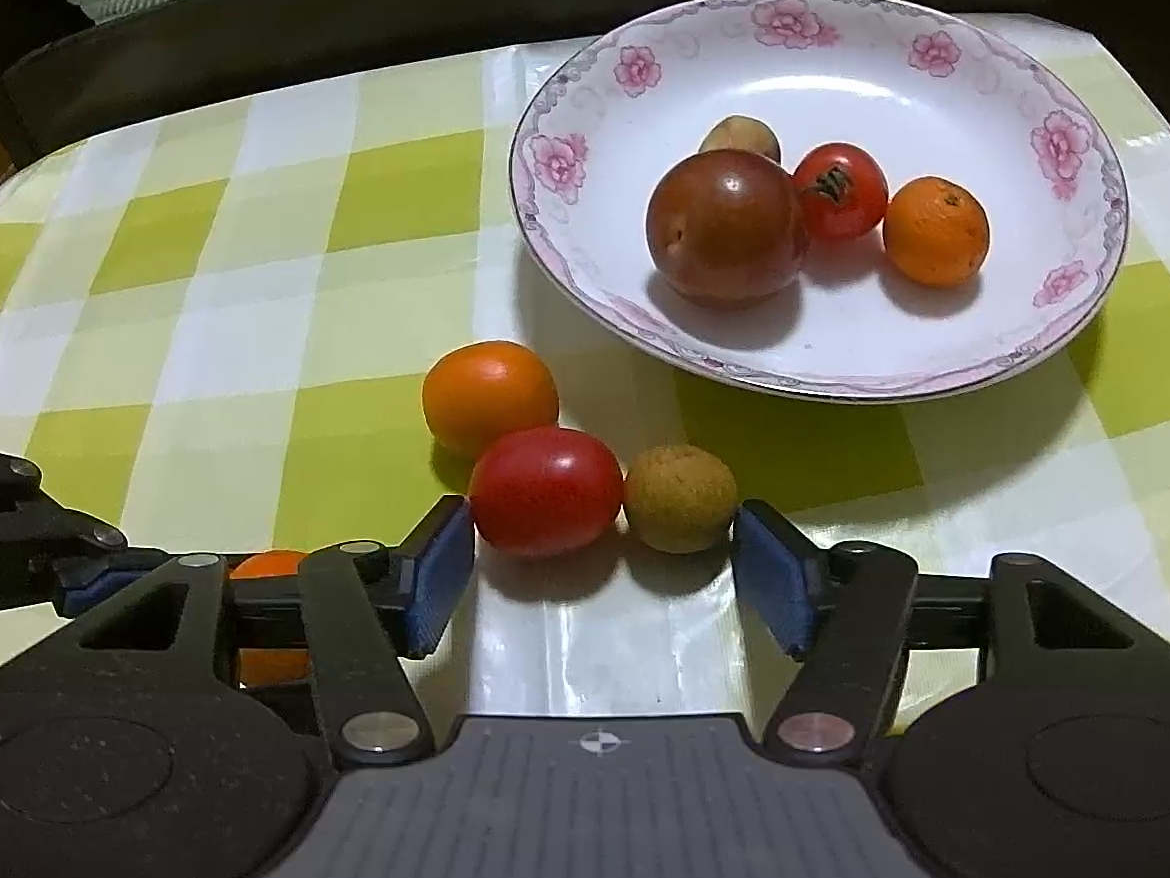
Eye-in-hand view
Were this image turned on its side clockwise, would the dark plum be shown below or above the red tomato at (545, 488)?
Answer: below
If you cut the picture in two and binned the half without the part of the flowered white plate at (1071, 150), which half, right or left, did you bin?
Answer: left
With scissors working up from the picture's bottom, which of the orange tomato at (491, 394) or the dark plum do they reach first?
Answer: the orange tomato
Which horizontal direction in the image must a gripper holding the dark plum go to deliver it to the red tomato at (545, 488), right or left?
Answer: left
